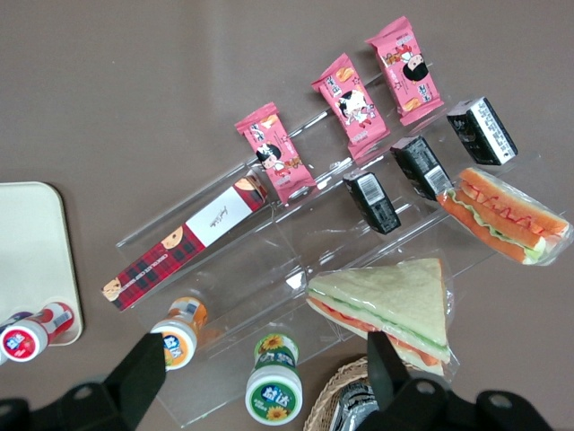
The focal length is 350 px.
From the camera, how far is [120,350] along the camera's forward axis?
1.873 feet

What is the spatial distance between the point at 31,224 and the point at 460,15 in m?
0.705

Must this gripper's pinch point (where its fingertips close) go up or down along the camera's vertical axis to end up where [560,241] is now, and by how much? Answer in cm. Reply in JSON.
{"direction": "up", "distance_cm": 3.2}

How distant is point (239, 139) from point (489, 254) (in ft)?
1.179

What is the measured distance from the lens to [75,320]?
1.825 feet

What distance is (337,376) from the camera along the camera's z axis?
54.6 cm

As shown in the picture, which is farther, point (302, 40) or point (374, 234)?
point (374, 234)

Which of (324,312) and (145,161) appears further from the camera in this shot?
(145,161)

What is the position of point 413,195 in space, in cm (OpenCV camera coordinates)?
(17.4, -3.0, 49.2)

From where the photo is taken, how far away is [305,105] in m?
0.500

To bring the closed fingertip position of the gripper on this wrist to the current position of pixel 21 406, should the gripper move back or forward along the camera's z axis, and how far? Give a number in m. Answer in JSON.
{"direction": "back", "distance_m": 0.063}

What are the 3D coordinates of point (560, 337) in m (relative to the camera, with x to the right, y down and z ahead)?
(0.444, 0.200, 0.565)

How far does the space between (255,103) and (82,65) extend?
254mm

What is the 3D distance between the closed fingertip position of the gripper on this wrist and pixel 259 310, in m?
0.405

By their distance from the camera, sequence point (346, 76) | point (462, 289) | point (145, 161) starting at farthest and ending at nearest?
point (462, 289), point (145, 161), point (346, 76)

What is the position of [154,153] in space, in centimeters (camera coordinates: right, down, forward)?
(-20.3, -9.4, 51.3)

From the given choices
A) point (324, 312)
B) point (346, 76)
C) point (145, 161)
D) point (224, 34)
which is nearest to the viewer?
point (324, 312)

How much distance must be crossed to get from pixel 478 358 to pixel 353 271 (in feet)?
1.204

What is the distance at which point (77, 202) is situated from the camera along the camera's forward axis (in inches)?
20.72

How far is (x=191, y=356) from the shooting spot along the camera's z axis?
0.387 m

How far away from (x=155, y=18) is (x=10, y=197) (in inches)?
13.69

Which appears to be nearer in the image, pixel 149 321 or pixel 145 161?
pixel 145 161

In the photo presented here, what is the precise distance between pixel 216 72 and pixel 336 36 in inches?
6.98

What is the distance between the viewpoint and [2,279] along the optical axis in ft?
1.798

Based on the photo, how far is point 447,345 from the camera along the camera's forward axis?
29.2 centimetres

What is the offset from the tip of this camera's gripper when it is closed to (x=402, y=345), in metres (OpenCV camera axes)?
(0.114, 0.067, 0.166)

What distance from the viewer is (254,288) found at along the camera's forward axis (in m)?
0.545
